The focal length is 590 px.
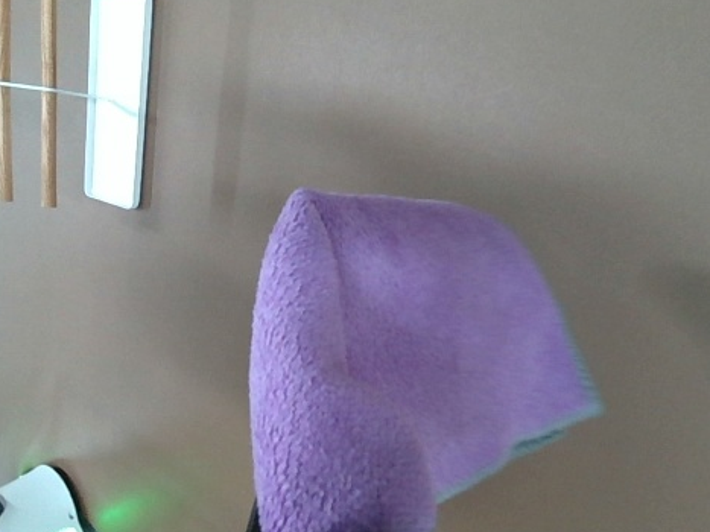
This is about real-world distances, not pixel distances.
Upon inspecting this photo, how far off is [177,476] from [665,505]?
1.723 ft

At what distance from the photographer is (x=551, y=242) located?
414mm

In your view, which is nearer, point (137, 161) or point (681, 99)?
point (681, 99)

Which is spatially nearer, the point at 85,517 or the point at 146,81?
the point at 146,81

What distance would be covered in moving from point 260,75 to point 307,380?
18.02 inches

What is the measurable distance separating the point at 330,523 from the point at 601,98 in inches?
13.48

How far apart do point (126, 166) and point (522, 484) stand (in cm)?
53.1

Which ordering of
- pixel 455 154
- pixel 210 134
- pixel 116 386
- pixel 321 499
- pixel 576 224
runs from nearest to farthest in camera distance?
pixel 321 499 < pixel 576 224 < pixel 455 154 < pixel 210 134 < pixel 116 386

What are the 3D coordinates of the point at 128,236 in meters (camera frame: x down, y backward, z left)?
(-0.035, -0.697, 0.271)

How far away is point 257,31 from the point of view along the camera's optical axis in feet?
1.800

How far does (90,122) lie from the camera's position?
699 millimetres

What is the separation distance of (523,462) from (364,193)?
9.73 inches

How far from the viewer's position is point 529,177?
417 millimetres

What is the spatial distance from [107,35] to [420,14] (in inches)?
15.71

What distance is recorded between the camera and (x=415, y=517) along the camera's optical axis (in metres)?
0.152

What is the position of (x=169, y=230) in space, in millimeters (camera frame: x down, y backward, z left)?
(-39, -650, 206)

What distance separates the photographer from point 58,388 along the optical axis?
831mm

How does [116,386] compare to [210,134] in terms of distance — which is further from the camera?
[116,386]

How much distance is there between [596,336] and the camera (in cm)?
40.2

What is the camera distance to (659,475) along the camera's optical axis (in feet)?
1.269

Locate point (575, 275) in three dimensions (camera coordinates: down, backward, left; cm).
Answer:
(0.7, -40.6, -15.0)

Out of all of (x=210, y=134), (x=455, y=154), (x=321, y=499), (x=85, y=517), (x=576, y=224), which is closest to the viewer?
(x=321, y=499)

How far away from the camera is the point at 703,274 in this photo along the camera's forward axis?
364mm
